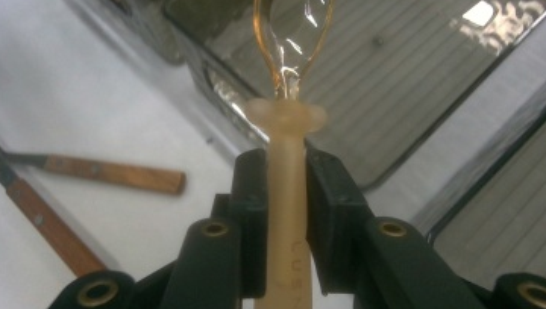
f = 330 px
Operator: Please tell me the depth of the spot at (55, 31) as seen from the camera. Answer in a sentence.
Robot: The camera is 277mm from the spot at (55, 31).
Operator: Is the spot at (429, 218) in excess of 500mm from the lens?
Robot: no
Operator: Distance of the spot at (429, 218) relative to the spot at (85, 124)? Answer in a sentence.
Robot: It comes to 250mm.
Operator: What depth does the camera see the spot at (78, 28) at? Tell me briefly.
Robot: About 278mm from the camera.
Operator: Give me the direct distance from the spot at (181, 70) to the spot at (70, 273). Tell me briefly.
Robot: Roughly 164mm.
